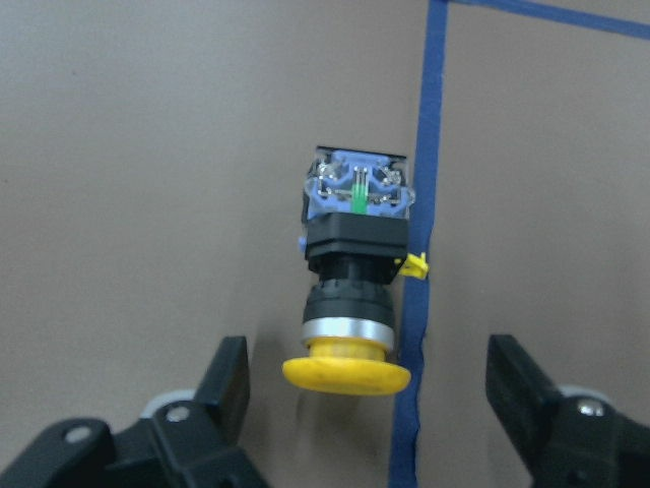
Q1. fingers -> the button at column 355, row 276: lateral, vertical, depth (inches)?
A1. Approximately 0.2 inches left, 1.2 inches up and 0.2 inches back.

